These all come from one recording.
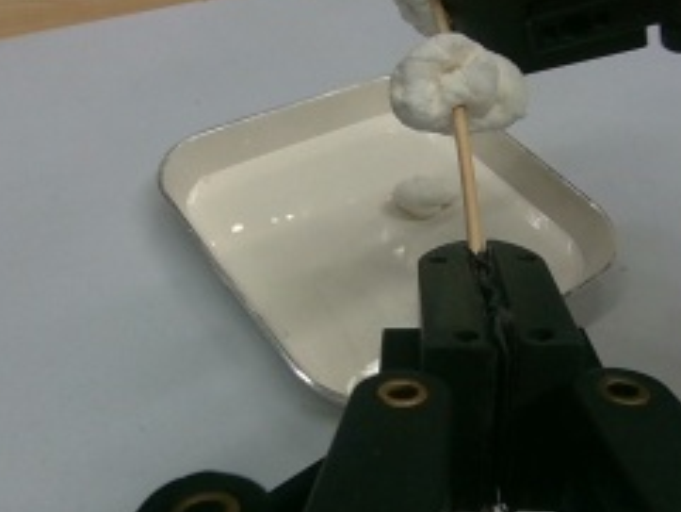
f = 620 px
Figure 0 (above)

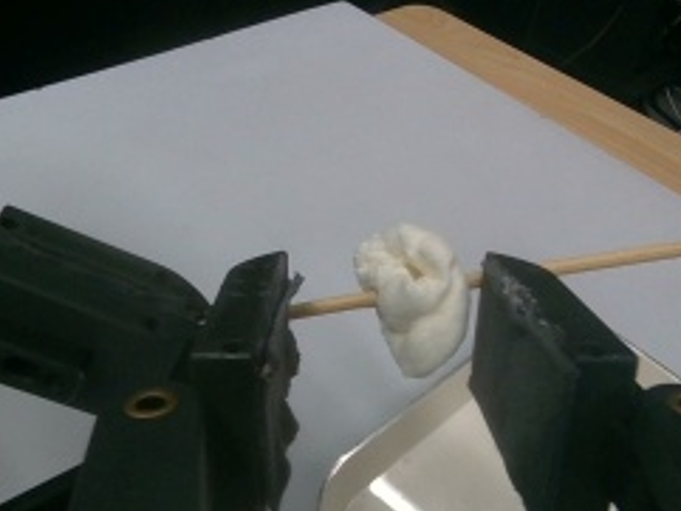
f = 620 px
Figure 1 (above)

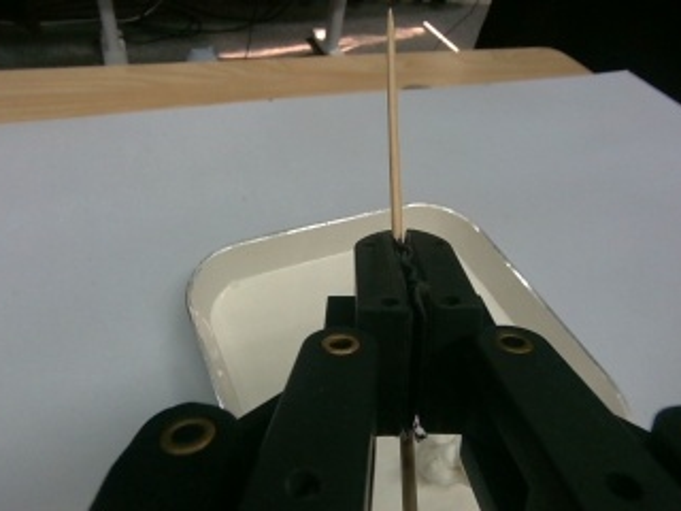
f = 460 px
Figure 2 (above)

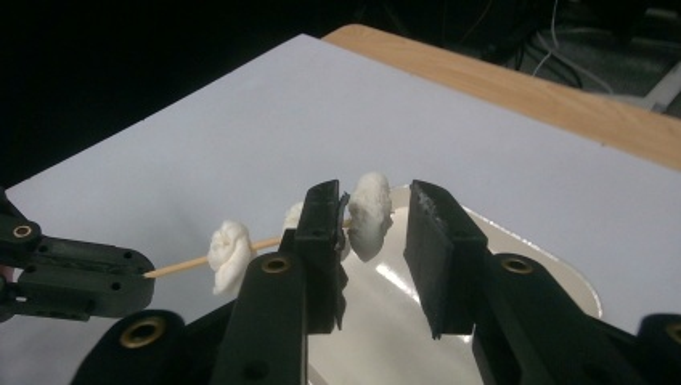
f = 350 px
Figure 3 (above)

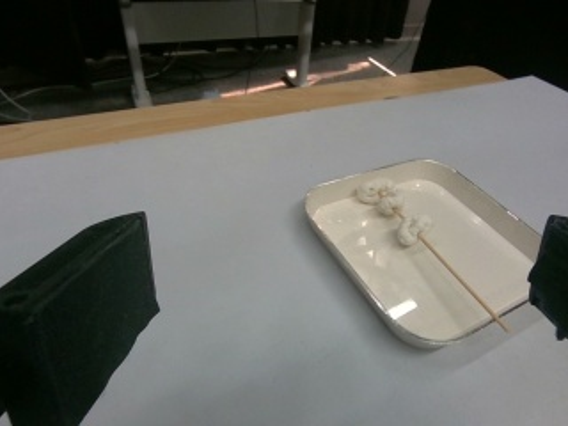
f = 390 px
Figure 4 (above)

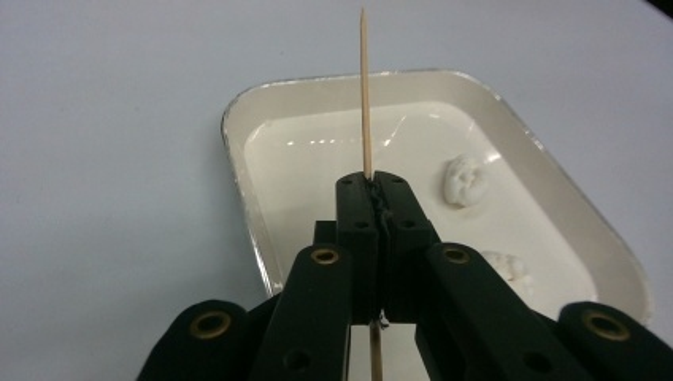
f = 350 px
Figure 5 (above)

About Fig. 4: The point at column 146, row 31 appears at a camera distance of 61.6 inches.
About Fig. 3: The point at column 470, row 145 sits 12.2 inches from the camera.
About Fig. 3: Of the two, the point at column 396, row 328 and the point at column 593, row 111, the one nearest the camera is the point at column 396, row 328.
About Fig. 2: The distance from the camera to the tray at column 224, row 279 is 8.2 inches.
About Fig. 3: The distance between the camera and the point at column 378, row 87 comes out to 15.3 inches.
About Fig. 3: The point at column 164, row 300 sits 9.8 inches from the camera.
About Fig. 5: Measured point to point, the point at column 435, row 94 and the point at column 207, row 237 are 5.8 inches apart.
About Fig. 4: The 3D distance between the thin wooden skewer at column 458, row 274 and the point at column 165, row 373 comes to 7.8 inches.
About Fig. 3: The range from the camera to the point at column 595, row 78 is 53.3 inches.
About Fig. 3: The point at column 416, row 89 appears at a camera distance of 14.9 inches.
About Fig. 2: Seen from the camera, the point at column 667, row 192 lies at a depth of 13.1 inches.
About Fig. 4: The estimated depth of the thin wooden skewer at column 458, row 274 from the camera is 10.4 inches.
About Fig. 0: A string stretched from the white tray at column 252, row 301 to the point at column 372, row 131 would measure 4.6 inches.
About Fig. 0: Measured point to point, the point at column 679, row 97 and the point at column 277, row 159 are 9.8 inches apart.
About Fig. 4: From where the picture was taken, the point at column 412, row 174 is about 13.4 inches away.
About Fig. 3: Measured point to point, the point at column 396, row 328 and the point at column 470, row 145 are 7.0 inches apart.
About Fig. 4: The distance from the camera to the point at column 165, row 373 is 8.1 inches.
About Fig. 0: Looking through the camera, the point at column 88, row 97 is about 12.5 inches away.
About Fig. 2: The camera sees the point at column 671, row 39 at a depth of 33.2 inches.
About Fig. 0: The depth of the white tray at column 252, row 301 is 9.3 inches.
